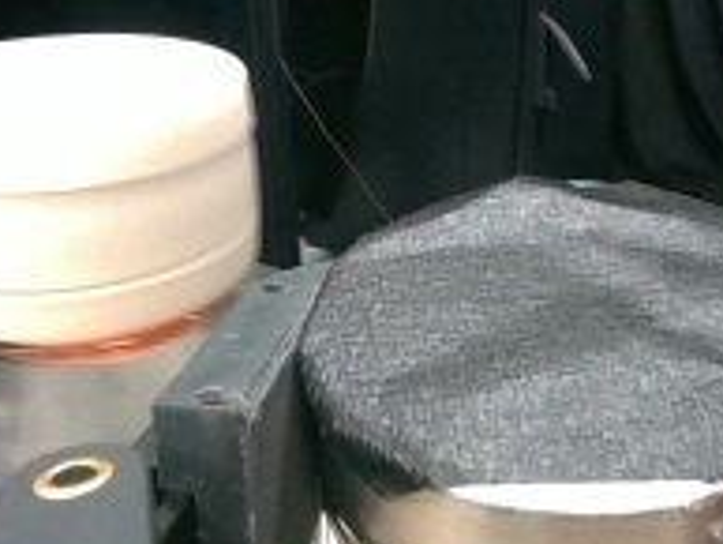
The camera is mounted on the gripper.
Operator: how far between the spot at pixel (x=657, y=163) and the spot at pixel (x=563, y=249)
(A) 454 centimetres
(B) 230 centimetres
Robot: B
Operator: Report the depth value at the spot at pixel (x=563, y=249).
(A) 4 centimetres
(B) 7 centimetres
Robot: B
Operator: How much distance separates the camera from the spot at pixel (x=657, y=163)?
(A) 149 centimetres
(B) 324 centimetres
(C) 220 centimetres
Robot: C
Operator: Out of the spot at pixel (x=125, y=106) and the spot at pixel (x=282, y=155), which is closer in?
(A) the spot at pixel (x=282, y=155)
(B) the spot at pixel (x=125, y=106)
Robot: B
Operator: I want to know how far the spot at pixel (x=271, y=144) is from the camera.
(A) 315 centimetres
(B) 157 centimetres
Robot: B
Operator: From the camera, how far is the spot at pixel (x=627, y=84)?
(A) 107 centimetres
(B) 213 centimetres
Robot: B
Operator: What's the distance to the spot at pixel (x=43, y=339) from the camera position?
(A) 26 centimetres
(B) 13 centimetres
Robot: B
Operator: Please estimate how far the spot at pixel (x=282, y=155) lies from the spot at pixel (x=125, y=106).
(A) 148 centimetres
(B) 211 centimetres
Robot: A
